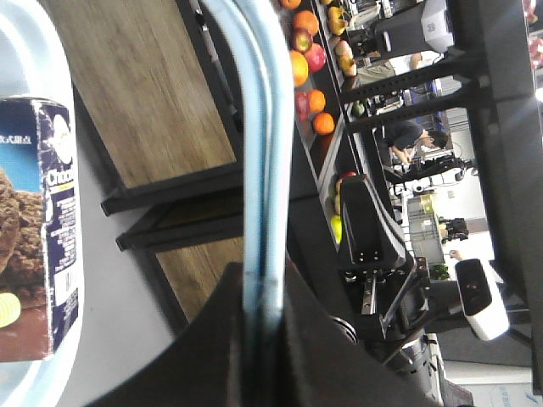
- Could you estimate how far pixel <526, 102> is from the camera in centimetres? A rough figure will do. Return JSON.
- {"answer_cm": 115}
- In three-dimensional space, how far apart are pixel <399, 391> and pixel <277, 159> in centimetres? A rough figure will do. Return JSON.
- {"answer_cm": 5}
- How far does the camera sit from pixel <386, 354> in centimetres? A rough figure will do. Return JSON.
- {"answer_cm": 35}
- Relative to pixel <399, 391>, how far back does pixel <277, 159> sit in centimetres? A rough figure will do. Return JSON.
- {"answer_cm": 3}
- Is pixel <118, 131> in excess of 60 cm from the lens? Return JSON.
- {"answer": true}
- Compute the depth of pixel <426, 272> in camera coordinates. (Unit: centimetres) A rough figure will do. Return JSON.
- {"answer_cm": 35}
- Compute the depth of pixel <414, 40> in camera coordinates. (Unit: centimetres) A rough figure will do. Return JSON.
- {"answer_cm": 249}
